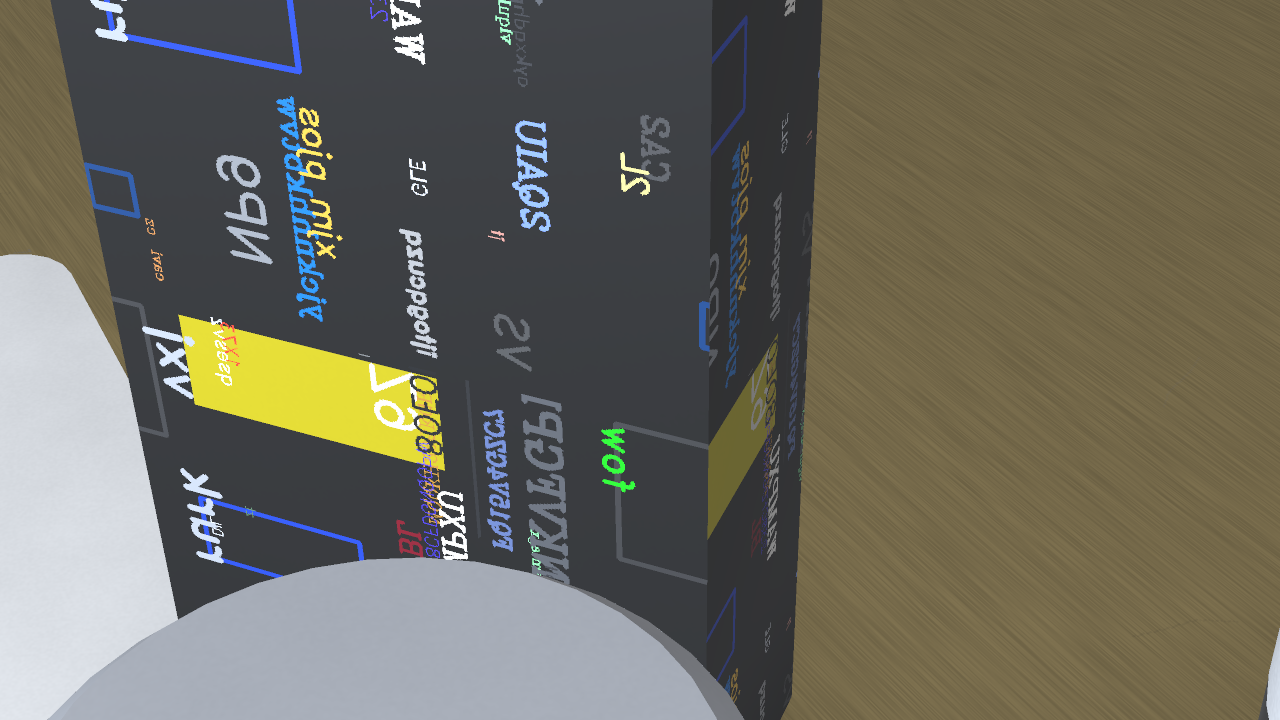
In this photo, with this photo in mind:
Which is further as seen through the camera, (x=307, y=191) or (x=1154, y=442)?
(x=1154, y=442)

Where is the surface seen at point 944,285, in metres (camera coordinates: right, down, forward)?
(0.067, -0.016, 0.444)

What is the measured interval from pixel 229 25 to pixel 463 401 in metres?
0.059

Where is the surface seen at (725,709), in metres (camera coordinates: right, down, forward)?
(0.008, 0.034, 0.196)

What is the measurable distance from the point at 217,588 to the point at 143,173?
7.7cm

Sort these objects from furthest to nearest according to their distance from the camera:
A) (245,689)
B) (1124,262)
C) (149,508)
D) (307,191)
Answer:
1. (1124,262)
2. (149,508)
3. (307,191)
4. (245,689)

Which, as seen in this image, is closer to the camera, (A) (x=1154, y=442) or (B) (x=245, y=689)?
(B) (x=245, y=689)

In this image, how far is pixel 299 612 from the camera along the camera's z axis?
0.670 feet

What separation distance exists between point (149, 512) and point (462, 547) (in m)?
0.116

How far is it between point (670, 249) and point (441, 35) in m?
0.038

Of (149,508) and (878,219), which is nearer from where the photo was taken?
(149,508)

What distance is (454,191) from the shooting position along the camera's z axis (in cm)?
25.5

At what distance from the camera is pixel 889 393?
1.355 ft

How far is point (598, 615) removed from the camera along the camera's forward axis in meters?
0.203

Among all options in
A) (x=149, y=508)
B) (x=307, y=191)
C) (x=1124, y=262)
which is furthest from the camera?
(x=1124, y=262)

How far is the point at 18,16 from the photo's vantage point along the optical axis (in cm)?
55.5

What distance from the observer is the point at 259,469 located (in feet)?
0.984

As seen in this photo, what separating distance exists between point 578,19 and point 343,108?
3.8 centimetres

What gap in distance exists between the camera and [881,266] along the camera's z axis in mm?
451

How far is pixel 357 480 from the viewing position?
11.52 inches

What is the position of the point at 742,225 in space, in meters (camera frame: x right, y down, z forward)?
(0.013, -0.017, 0.254)

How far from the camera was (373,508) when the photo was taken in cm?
29.5

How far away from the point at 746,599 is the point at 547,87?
94mm
